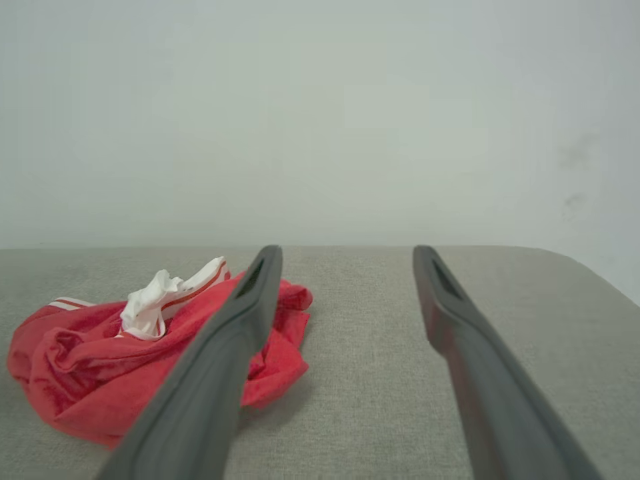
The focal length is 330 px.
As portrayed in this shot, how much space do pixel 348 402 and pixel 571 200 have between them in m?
0.61

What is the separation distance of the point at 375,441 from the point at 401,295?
0.17 metres

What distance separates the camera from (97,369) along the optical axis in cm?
20.3

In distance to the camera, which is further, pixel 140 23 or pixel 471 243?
pixel 471 243

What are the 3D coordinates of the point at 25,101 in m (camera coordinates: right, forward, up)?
(-0.544, 0.610, 0.255)

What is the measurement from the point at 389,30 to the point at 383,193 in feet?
0.89

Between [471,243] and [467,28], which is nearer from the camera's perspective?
[467,28]

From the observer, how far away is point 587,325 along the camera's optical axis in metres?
0.31

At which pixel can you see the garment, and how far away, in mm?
(90, 360), 199 mm

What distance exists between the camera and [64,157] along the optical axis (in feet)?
2.13

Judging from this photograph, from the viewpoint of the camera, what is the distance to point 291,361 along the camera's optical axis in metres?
0.24

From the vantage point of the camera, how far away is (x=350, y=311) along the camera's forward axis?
0.34m

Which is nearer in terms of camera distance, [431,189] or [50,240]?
[431,189]

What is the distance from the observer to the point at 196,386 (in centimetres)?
6.6

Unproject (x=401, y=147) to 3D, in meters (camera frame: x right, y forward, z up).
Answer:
(0.147, 0.583, 0.168)

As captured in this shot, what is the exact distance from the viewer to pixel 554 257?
1.477ft

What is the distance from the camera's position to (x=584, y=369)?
260 mm

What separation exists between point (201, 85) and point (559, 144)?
0.64 m
